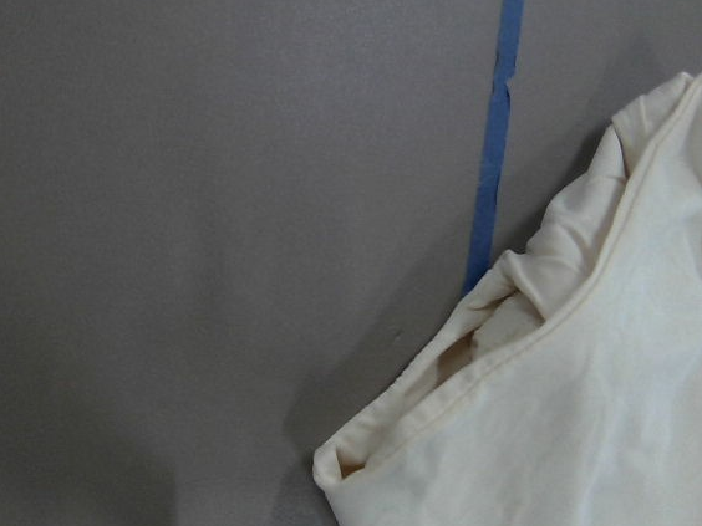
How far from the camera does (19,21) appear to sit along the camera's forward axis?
149 millimetres

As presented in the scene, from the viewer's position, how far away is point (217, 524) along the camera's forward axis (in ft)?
0.531

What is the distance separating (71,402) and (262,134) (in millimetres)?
92

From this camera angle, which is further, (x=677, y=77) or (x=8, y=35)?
(x=677, y=77)

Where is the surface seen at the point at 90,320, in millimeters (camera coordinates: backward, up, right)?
(-152, -15, -69)

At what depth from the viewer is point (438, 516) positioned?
0.559 ft

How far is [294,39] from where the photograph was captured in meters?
0.182

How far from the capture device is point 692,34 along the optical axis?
0.274m

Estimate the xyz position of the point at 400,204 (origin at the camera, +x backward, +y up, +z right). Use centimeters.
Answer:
(-19.6, 2.0, 1.7)

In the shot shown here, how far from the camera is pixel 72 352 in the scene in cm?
14.9

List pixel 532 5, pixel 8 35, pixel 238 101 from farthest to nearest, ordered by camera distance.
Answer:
1. pixel 532 5
2. pixel 238 101
3. pixel 8 35

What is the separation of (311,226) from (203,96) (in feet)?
0.163

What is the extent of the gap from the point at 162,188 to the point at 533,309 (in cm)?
11.8

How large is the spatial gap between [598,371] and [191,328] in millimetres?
120

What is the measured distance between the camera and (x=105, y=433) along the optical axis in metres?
0.151

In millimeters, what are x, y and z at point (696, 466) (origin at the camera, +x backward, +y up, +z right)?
(-223, -78, 132)

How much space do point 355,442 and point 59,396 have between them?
0.084m

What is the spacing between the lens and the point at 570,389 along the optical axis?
0.171m

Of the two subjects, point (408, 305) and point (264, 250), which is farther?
point (408, 305)

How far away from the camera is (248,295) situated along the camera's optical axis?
0.560 ft

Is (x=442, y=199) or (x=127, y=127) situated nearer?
(x=127, y=127)

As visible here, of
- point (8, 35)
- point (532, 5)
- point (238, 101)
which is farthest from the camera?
point (532, 5)
